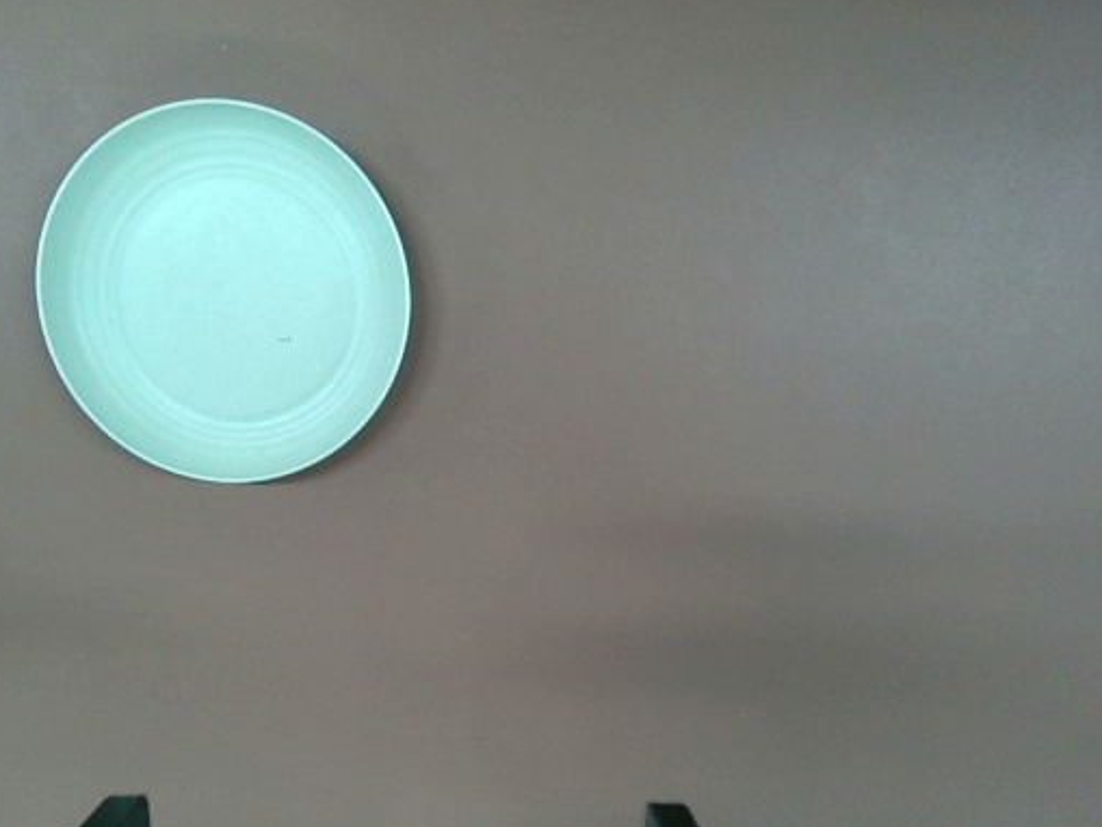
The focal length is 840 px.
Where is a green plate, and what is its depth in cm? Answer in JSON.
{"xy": [226, 282], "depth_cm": 52.7}
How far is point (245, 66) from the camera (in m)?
0.502
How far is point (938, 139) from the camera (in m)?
0.513
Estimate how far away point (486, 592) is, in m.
0.580
